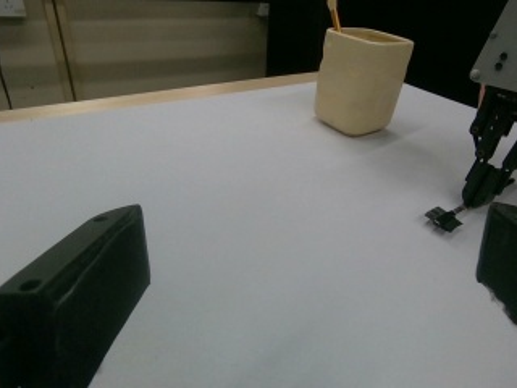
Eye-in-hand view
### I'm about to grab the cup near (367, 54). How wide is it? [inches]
About 4.0 inches.

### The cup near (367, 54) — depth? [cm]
The depth is 36.9 centimetres.

